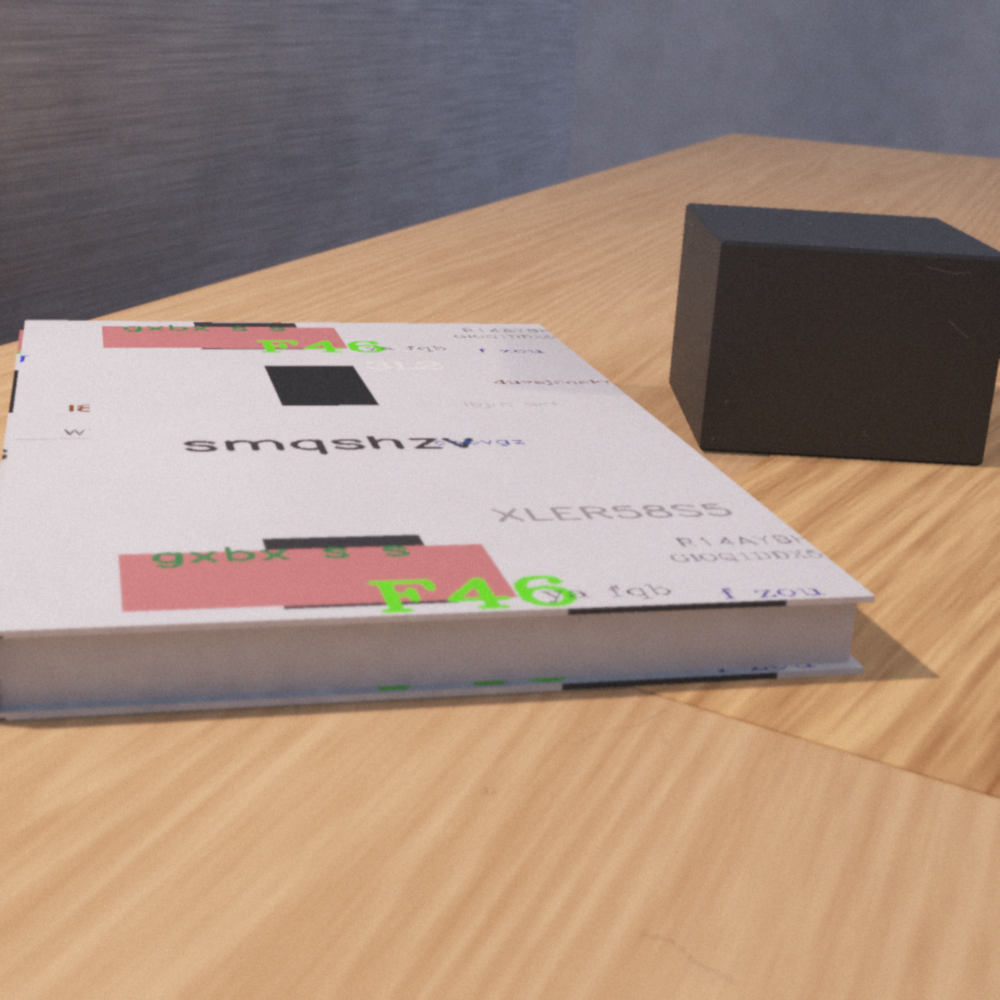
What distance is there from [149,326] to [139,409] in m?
0.070

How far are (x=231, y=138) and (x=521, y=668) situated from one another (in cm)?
53.1

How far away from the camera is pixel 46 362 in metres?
0.322

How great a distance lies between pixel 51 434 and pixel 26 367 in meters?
0.048

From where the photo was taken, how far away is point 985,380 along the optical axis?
32.9 cm

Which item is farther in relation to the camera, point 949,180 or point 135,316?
point 949,180

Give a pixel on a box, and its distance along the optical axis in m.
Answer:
(835, 335), 0.326 m

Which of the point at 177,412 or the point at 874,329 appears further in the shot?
the point at 874,329

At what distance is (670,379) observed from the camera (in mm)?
384

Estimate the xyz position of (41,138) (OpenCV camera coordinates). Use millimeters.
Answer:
(-167, -132, 576)

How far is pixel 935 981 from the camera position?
6.24 inches

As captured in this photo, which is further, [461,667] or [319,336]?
[319,336]

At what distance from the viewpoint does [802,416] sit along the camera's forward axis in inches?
13.03

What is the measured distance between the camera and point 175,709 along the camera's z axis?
8.03 inches

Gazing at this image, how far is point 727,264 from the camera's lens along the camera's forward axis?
0.321m

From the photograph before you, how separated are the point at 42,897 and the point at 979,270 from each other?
0.232 metres

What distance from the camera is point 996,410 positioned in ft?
1.258

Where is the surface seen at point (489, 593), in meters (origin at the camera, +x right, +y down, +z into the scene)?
(-0.001, 0.013, 0.217)
